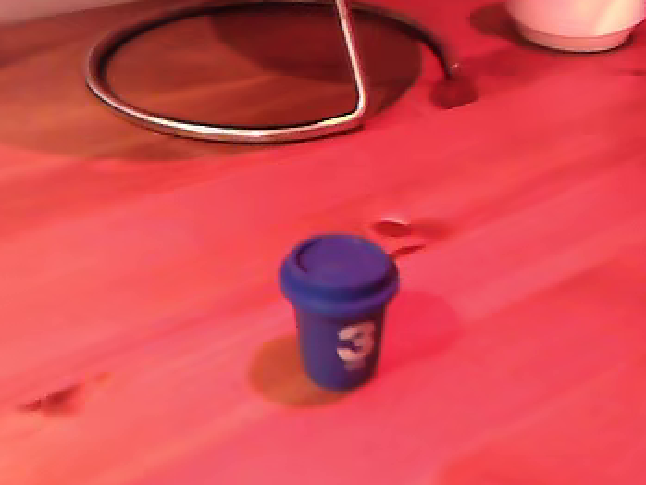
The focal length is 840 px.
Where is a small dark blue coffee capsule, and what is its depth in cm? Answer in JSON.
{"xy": [339, 311], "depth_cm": 23.5}
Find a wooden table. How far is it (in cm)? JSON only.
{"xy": [622, 400], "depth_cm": 26.4}
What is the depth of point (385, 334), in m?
0.286
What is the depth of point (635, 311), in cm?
29.9
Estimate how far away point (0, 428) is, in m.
0.246
